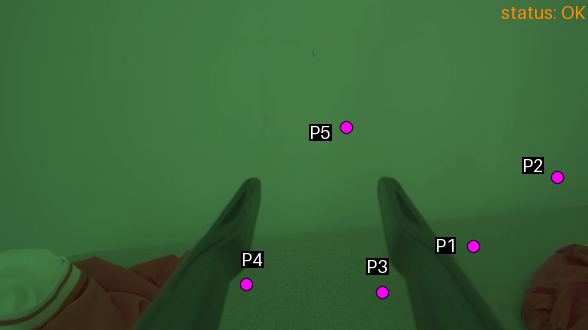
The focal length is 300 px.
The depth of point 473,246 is 0.364 metres.
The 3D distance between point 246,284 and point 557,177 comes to 0.707 metres.
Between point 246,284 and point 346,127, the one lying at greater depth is point 346,127.
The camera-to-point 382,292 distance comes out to 0.292 metres.
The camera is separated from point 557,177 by 0.598 metres.
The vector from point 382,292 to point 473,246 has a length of 0.162 metres.
